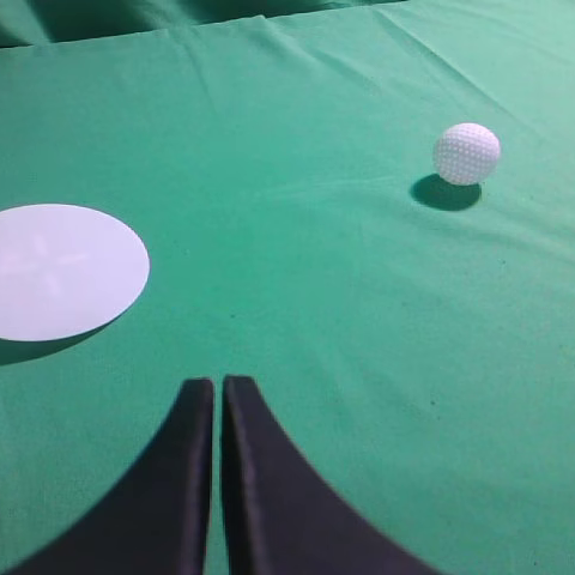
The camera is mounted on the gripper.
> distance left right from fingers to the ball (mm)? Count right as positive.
157
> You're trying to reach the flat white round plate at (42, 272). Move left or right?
left
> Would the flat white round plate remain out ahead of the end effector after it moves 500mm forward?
no
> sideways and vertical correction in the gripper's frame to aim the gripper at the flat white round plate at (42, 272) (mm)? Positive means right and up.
-100, -52
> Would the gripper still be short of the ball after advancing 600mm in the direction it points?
no
